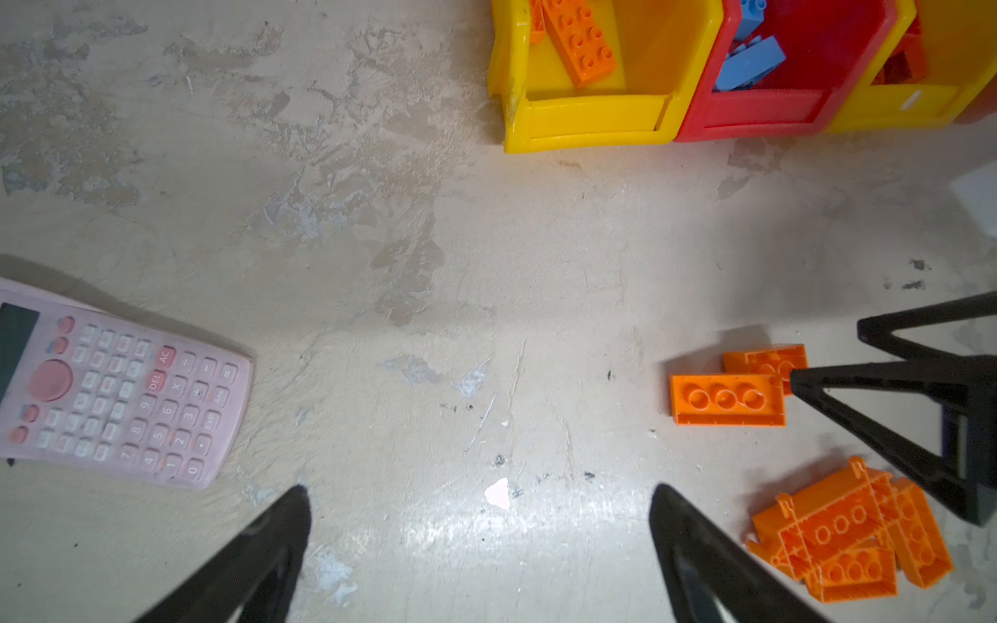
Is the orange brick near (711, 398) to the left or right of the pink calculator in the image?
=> right
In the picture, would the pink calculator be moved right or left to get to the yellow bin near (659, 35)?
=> right
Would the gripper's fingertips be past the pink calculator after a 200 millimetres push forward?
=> yes
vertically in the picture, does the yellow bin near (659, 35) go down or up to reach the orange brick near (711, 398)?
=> down
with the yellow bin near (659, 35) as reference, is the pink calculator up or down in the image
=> down
